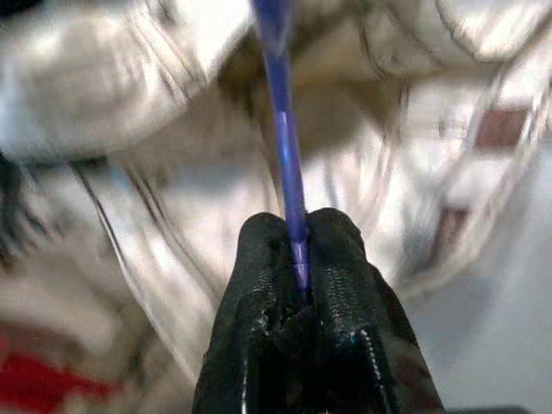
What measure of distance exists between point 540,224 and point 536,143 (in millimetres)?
49

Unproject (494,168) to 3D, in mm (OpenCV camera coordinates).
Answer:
(120, -19, 190)

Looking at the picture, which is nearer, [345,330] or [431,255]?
[345,330]

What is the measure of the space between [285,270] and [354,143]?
0.564 ft

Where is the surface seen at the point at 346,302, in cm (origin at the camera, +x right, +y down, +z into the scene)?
(1.2, 1.8, 6.1)

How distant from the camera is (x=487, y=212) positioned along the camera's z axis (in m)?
0.179

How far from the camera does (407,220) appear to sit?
0.639 ft

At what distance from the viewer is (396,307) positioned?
6.3cm

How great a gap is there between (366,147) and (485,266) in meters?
0.098

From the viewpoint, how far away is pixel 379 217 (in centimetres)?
19.9

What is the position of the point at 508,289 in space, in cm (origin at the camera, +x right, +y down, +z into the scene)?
(10.6, 3.9, 15.7)

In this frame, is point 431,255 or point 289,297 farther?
point 431,255

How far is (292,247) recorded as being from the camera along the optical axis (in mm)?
80

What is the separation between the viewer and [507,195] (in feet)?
0.588

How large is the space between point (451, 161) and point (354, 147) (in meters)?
0.058

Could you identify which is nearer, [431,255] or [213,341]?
[213,341]

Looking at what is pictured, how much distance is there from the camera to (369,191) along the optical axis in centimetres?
21.0

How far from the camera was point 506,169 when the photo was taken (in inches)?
7.34

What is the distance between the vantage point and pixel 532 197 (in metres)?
0.173
